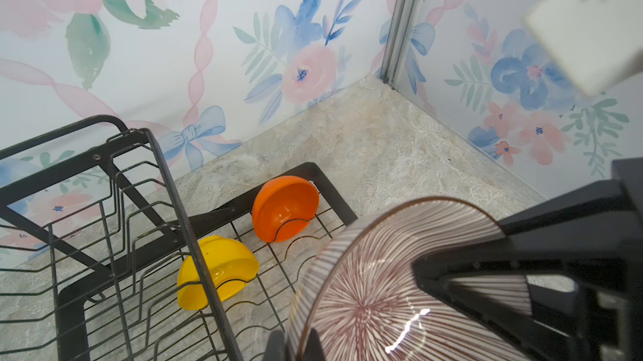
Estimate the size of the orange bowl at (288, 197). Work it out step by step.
True size ≈ 11.0 cm
Edges: (262, 240), (303, 178)
Apparent size = √((303 − 262)² + (240 − 178)²) = 74 px
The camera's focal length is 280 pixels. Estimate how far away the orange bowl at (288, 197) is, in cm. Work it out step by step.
Distance = focal length × true size ÷ apparent size = 280 × 11.0 ÷ 74 = 41.6 cm
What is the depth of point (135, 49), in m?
0.381
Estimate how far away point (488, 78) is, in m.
0.535
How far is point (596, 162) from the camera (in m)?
0.452
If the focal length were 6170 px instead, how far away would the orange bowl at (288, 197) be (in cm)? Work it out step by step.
Distance = focal length × true size ÷ apparent size = 6170 × 11.0 ÷ 74 = 917.2 cm
